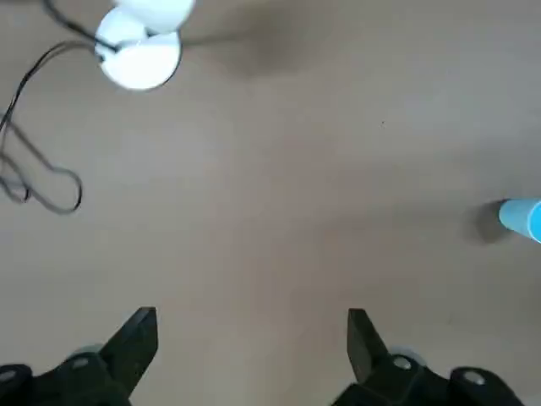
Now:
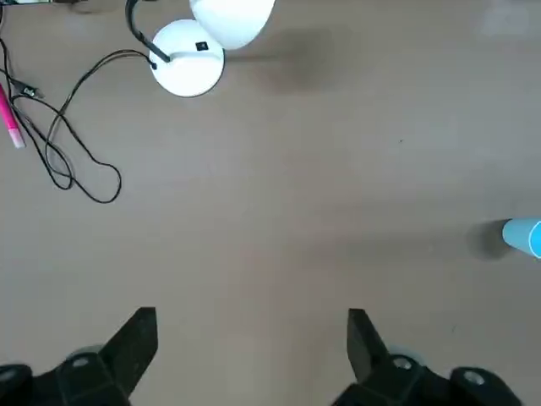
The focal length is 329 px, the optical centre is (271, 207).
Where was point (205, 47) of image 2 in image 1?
[155, 32]
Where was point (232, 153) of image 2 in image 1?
[198, 149]
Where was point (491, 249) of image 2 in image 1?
[488, 234]
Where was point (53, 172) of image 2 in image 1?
[8, 183]
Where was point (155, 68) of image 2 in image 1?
[102, 61]
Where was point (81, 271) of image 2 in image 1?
[50, 286]
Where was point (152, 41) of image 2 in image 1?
[97, 29]
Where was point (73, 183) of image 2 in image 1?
[30, 193]
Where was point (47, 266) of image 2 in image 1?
[13, 283]
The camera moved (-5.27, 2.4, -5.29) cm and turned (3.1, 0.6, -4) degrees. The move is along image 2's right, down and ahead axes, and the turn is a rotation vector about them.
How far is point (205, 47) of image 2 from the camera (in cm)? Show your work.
Match in image 1: (155, 32)
Lens distortion: small
Corrected for the turn = (155, 32) rotated by (-3.1, -0.6, 4) degrees = (166, 46)
Parallax in x = 166 − 205 = -39 px
Pixels from centre = 166 − 271 = -105 px
Depth = (focal length × move right − pixels from centre × move ahead) / parallax = (329 × (-5.27) − (-105) × (-5.29)) / (-39) = (-1733.83 − 555.45) / (-39) = -2289.28 / (-39) = 58.7 cm
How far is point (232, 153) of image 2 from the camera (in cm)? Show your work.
Match in image 1: (198, 149)
Lens distortion: small
Corrected for the turn = (198, 149) rotated by (-3.1, -0.6, 4) degrees = (199, 162)
Parallax in x = 199 − 232 = -33 px
Pixels from centre = 199 − 271 = -72 px
Depth = (focal length × move right − pixels from centre × move ahead) / parallax = (329 × (-5.27) − (-72) × (-5.29)) / (-33) = (-1733.83 − 380.88) / (-33) = -2114.71 / (-33) = 64.1 cm
